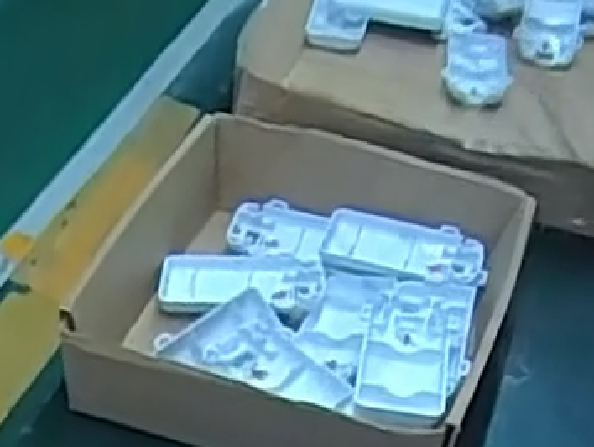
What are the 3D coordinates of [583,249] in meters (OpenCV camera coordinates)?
(0.181, 0.017, 0.717)

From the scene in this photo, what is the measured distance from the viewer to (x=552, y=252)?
28.03 inches

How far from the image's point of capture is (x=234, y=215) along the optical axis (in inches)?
27.75

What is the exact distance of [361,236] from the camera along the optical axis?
683 millimetres

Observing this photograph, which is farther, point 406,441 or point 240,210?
point 240,210

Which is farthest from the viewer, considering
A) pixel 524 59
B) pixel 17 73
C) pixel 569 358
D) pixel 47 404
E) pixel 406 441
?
pixel 17 73

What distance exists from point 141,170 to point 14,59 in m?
0.399

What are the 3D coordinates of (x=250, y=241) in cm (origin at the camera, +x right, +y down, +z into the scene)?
(-2.8, 1.1, 69.5)

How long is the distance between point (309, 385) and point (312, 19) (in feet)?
1.307

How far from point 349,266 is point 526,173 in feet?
0.397

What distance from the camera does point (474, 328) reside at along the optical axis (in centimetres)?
62.3

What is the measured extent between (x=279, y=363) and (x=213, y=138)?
173 mm

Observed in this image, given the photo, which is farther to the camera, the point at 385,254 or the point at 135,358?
the point at 385,254

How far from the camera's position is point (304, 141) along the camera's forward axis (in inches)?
27.80

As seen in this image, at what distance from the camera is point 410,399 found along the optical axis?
0.565m

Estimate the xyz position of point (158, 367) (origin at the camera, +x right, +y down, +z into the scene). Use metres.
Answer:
(-0.067, 0.069, 0.542)

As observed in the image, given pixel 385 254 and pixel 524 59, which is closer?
pixel 385 254

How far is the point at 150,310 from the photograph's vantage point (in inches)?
25.49

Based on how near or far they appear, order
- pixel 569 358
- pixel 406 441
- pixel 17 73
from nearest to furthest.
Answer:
1. pixel 406 441
2. pixel 569 358
3. pixel 17 73

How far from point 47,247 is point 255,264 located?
129 millimetres

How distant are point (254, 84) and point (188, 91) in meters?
0.125

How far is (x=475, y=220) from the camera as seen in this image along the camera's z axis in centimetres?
68.8

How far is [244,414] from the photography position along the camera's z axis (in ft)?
1.776
